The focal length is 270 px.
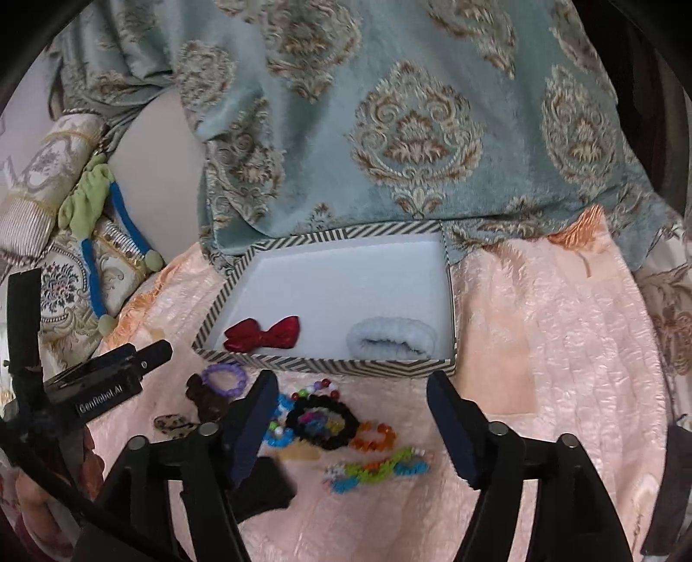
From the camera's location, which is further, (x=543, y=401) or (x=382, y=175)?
(x=382, y=175)

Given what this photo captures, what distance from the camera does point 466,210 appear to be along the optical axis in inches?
14.31

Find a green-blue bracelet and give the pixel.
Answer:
(376, 469)

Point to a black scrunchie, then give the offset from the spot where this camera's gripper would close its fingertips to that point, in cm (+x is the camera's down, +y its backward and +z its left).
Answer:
[322,422], offset (6.9, -9.7, 2.5)

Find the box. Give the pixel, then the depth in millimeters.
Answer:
(325, 365), 260 millimeters

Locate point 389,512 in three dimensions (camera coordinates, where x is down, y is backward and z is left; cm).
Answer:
(16.3, -16.3, -3.2)

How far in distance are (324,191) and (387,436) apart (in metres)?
0.386

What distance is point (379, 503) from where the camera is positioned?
0.171 metres

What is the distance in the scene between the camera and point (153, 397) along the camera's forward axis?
29.4 centimetres

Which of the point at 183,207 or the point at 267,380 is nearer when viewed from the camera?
the point at 267,380

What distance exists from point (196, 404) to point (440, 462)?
268mm

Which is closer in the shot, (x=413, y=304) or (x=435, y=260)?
(x=413, y=304)

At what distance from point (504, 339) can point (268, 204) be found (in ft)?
1.508

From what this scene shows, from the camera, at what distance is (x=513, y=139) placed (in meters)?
0.270

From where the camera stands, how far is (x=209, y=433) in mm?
71

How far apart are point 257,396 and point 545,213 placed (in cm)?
45.8

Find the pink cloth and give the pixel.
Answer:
(562, 346)

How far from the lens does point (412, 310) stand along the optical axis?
0.307 metres

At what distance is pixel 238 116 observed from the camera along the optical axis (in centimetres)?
36.7

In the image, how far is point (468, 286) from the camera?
0.293 m

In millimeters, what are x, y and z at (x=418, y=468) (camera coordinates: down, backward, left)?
(129, -178, -55)
